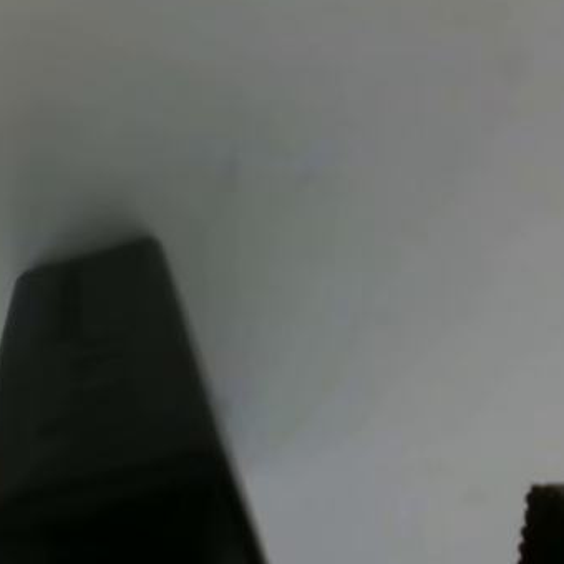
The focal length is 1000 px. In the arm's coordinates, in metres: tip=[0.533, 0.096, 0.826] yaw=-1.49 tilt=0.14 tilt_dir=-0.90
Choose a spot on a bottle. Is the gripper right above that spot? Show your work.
Bottle: at (105, 457)
Spot straight below the gripper: (198, 521)
Offset right in the picture ≈ -0.012 m
Offset up in the picture ≈ 0.005 m
Picture right, in the arm's axes = (cos(yaw), sin(yaw)) = (cos(-1.49), sin(-1.49)) = (0.081, -0.997)
Picture up, in the arm's axes = (-sin(yaw), cos(yaw)) = (0.997, 0.081)
Move = offset right × picture right + offset up × picture up = -0.012 × (0.081, -0.997) + 0.005 × (0.997, 0.081) = (0.004, 0.012) m
Target = tip + move = (0.533, 0.096) + (0.004, 0.012) = (0.537, 0.108) m
Length of the move = √(0.004² + 0.012²) = 0.013 m
Lined up (within 0.02 m)? 0.013 < 0.02, so yes
